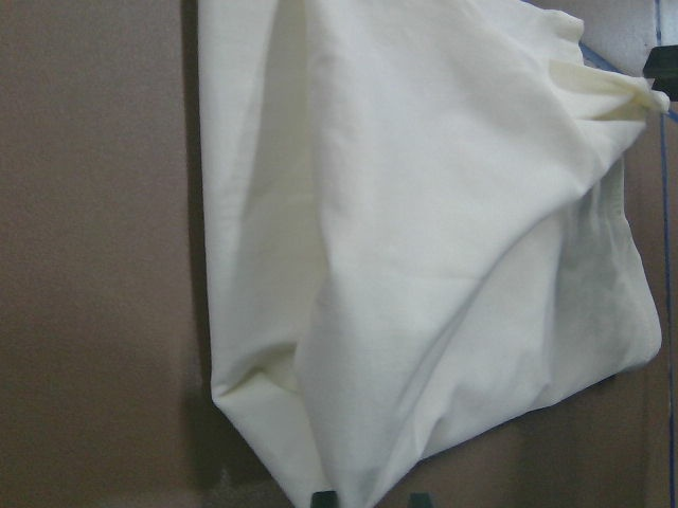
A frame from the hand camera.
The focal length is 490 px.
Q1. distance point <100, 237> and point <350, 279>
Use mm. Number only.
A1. 76

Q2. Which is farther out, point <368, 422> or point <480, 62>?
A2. point <480, 62>

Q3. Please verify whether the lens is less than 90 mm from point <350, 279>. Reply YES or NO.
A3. NO

